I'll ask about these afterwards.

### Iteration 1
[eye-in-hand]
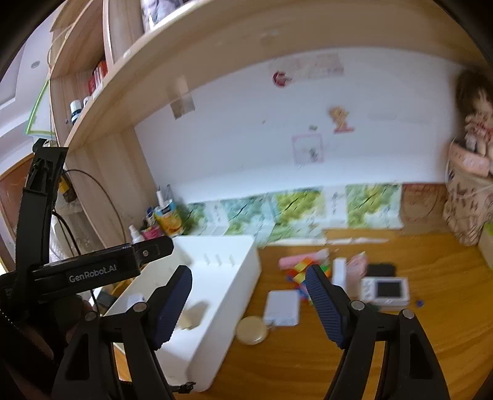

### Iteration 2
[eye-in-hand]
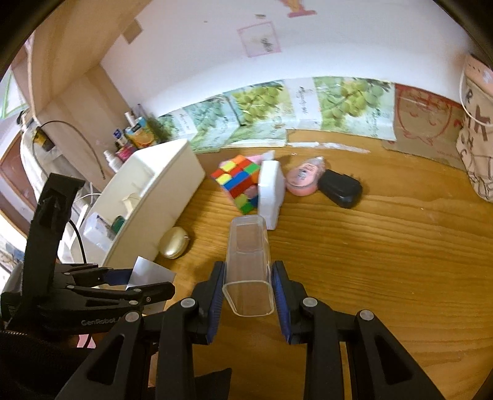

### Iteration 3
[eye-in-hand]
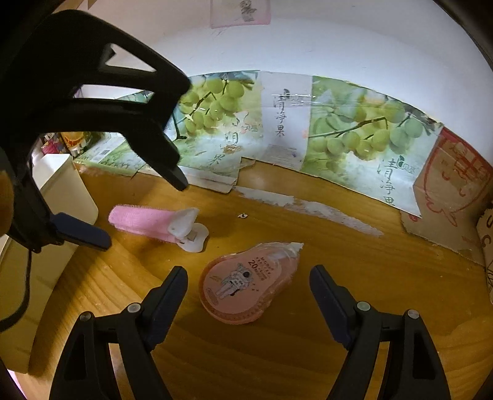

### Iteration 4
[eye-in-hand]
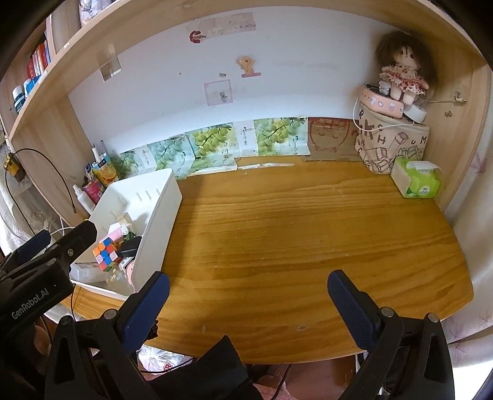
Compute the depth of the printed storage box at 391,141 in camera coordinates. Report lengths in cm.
35.1 centimetres
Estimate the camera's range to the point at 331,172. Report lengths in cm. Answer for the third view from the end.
23.7 centimetres
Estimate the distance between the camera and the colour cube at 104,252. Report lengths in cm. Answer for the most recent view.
32.0 centimetres
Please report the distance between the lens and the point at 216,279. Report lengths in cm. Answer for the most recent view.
32.4 centimetres
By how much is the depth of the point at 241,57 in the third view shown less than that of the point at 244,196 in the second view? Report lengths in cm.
9.6 centimetres
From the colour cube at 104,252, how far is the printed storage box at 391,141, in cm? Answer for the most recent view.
72.3 centimetres
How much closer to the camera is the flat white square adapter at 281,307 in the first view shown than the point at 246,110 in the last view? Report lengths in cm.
18.9 centimetres
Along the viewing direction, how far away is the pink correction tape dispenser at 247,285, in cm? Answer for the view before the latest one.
11.4 centimetres
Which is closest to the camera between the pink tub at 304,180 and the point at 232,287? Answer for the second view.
the point at 232,287
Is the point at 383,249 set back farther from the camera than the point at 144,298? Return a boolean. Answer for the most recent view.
true
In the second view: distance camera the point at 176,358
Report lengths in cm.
4.6 centimetres
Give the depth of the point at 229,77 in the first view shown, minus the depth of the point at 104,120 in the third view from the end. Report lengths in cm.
-7.4 centimetres
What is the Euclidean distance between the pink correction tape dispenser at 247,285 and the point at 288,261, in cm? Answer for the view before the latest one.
3.3 centimetres
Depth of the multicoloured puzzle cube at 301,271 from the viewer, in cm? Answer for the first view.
31.1 centimetres
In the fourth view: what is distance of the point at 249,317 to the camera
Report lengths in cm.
27.4 centimetres
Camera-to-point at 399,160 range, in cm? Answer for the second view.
23.1 centimetres
